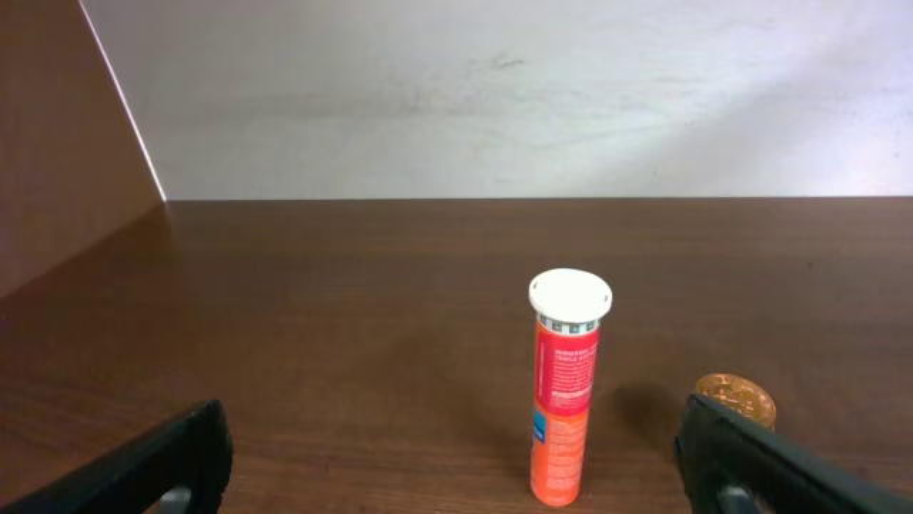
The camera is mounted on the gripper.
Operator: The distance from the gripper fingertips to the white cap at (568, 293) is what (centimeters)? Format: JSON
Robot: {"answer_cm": 10.5}
